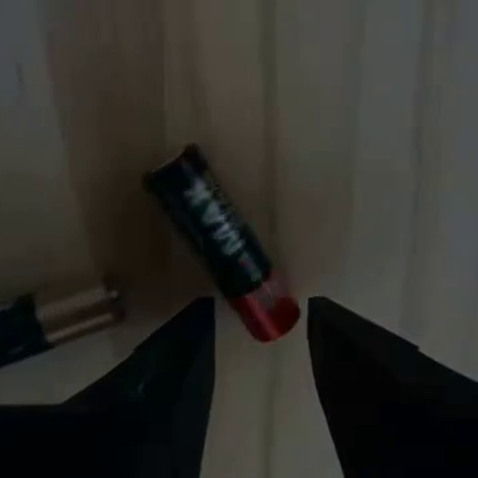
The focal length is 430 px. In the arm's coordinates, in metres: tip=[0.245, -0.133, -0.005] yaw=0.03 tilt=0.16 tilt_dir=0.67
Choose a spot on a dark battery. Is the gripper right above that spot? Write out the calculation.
Dark battery: pixel (223, 244)
Going straight down, the gripper lands at: (259, 314)
Error right in the picture ~ -0.010 m
Error up in the picture ~ 0.020 m
Picture right, in the arm's axes = (cos(yaw), sin(yaw)) = (cos(0.03), sin(0.03)) = (1.000, 0.030)
Picture up, in the arm's axes = (-sin(yaw), cos(yaw)) = (-0.030, 1.000)
Move = error right * picture right + error up * picture up = -0.010 * (1.000, 0.030) + 0.020 * (-0.030, 1.000) = (-0.011, 0.020) m
Goal = tip + move = (0.245, -0.133) + (-0.011, 0.020) = (0.234, -0.113) m
Distance to move = sqrt((-0.011)**2 + 0.020**2) = 0.023 m
Lined up (within 0.02 m)? 0.023 >= 0.02, so no
